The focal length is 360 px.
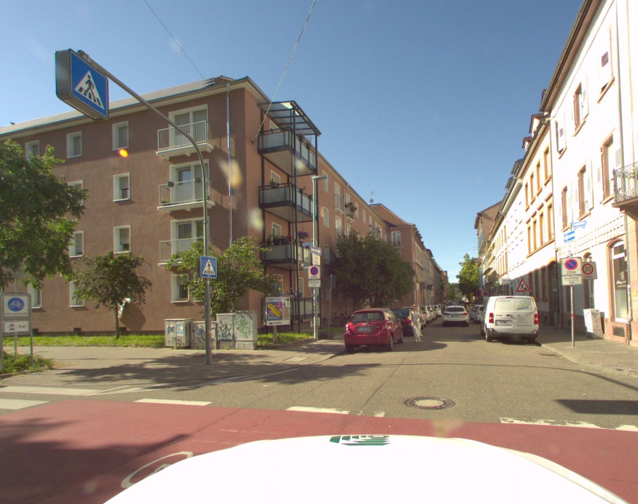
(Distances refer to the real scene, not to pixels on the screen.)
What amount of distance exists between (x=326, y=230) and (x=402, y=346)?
16.1 meters

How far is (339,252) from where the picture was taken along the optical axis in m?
25.3

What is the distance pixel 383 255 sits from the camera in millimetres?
26711

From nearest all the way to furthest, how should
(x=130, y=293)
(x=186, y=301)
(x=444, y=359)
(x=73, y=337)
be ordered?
(x=444, y=359), (x=130, y=293), (x=186, y=301), (x=73, y=337)

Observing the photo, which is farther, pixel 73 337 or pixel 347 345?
pixel 73 337

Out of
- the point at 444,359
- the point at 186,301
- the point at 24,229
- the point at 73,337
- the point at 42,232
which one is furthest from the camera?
the point at 73,337

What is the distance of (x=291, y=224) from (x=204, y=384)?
15.2 metres

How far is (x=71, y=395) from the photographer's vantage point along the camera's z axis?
24.3ft

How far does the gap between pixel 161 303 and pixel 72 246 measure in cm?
589

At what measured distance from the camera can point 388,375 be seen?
775cm

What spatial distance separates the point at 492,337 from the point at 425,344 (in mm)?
3173

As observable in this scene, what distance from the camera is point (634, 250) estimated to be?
1030 cm

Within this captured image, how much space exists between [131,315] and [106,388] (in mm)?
13382

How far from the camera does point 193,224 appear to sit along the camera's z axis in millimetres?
19598

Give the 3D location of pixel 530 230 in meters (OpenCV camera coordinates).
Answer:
(16.41, -1.67, 27.01)

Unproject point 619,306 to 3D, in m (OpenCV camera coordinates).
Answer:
(10.92, 1.90, 12.04)

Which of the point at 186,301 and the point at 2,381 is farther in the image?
the point at 186,301

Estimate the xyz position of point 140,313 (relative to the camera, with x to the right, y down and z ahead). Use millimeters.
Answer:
(-9243, 3302, 19896)

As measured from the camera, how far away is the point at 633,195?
10.4 metres

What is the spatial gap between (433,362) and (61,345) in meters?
16.9

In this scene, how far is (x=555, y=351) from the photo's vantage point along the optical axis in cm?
1061

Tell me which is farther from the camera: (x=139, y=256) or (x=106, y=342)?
(x=139, y=256)

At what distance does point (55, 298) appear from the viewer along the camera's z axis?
22.3 m
